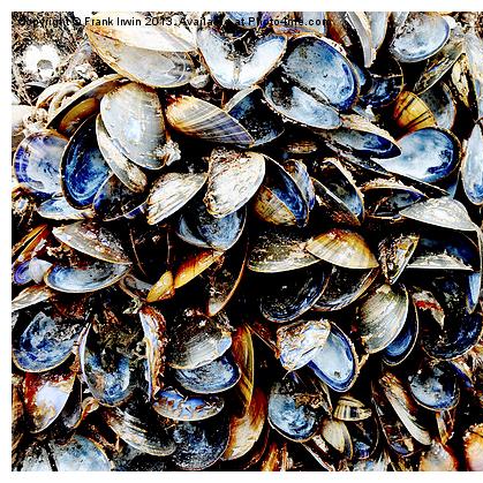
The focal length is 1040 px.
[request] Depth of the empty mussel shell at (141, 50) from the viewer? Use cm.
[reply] ~55.6 centimetres
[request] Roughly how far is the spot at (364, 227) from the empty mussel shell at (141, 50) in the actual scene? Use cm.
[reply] ~15.5 centimetres
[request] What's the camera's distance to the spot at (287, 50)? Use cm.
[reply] ~56.3 centimetres
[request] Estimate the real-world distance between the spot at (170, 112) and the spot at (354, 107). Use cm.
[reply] ~10.2 centimetres
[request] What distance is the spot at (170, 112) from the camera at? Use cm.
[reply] ~56.1 centimetres
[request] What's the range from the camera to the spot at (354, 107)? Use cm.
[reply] ~58.5 centimetres
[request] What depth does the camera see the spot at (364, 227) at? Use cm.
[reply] ~58.7 centimetres
